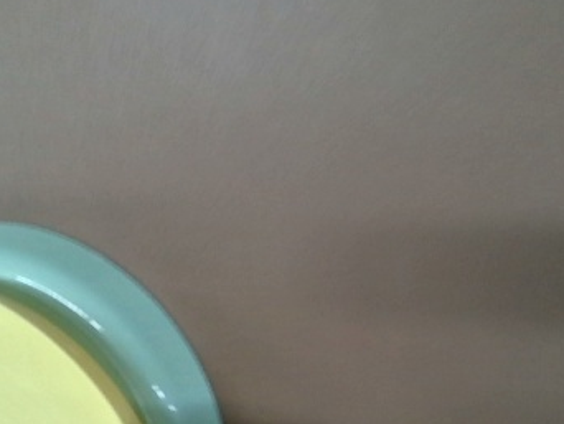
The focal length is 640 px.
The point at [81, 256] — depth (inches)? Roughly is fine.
9
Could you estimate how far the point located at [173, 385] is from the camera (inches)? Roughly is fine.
9
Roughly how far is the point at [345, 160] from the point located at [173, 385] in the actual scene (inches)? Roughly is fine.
4
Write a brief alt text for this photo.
Green-rimmed item with yellow middle on brownish surface
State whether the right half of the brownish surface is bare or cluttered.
The right half of the surface is bare.
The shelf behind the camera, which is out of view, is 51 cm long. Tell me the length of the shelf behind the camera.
The shelf behind the camera is 51 cm long.
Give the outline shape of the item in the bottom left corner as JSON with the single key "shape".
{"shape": "round"}
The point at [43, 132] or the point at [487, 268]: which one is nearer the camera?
point at [487, 268]
